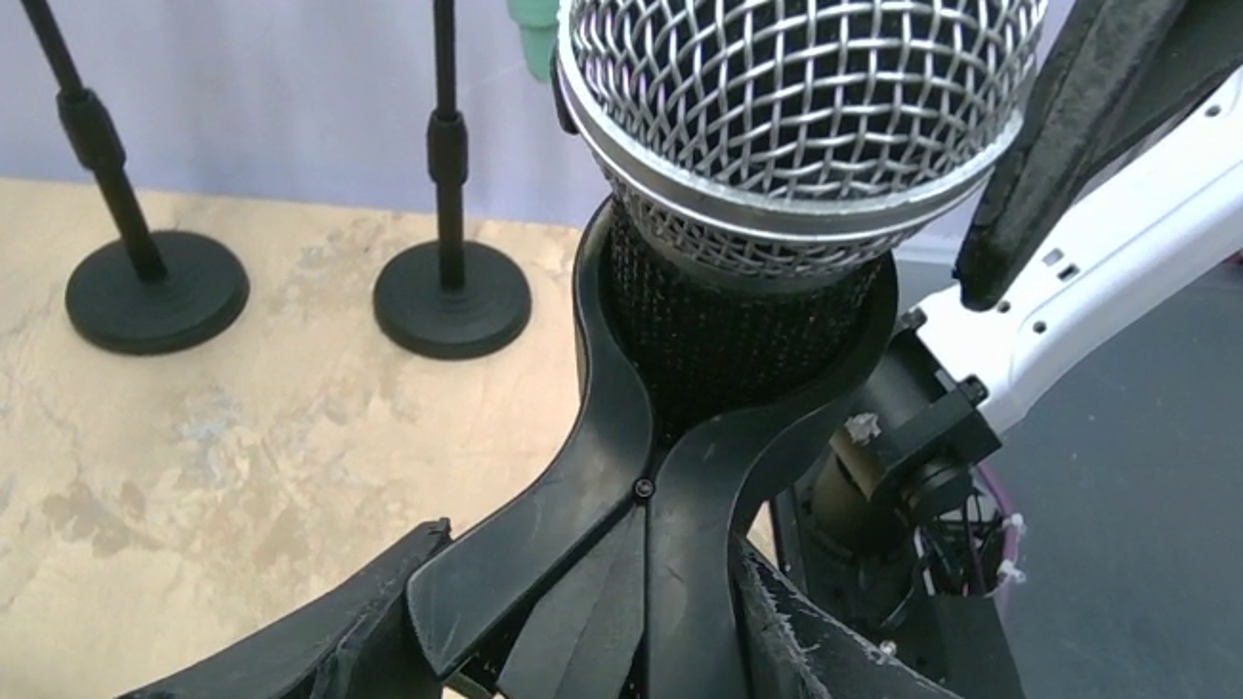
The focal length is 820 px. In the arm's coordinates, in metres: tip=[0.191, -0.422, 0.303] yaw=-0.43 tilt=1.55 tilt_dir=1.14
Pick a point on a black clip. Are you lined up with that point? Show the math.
Black clip: pixel (650, 526)
Going straight down, the gripper lands at: (587, 550)
Offset right in the image ≈ 0.008 m
Offset up in the image ≈ -0.014 m (as if seen from straight overhead; perspective puts the point's pixel above the landing spot)
Image right, in the arm's axes = (cos(yaw), sin(yaw)) = (cos(-0.43), sin(-0.43)) = (0.909, -0.417)
Image up, in the arm's axes = (-sin(yaw), cos(yaw)) = (0.417, 0.909)
Move = offset right × image right + offset up × image up = 0.008 × (0.909, -0.417) + (-0.014) × (0.417, 0.909) = (0.001, -0.016) m
New position = tip + move = (0.191, -0.422) + (0.001, -0.016) = (0.192, -0.438) m
Distance to move = √(0.001² + (-0.016)²) = 0.016 m
Lined up (within 0.02 m)? 0.016 < 0.02, so yes
